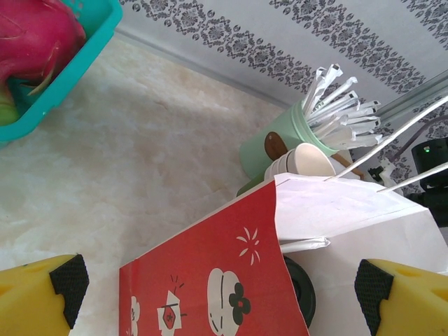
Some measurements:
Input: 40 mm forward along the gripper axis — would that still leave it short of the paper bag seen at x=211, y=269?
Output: Yes.
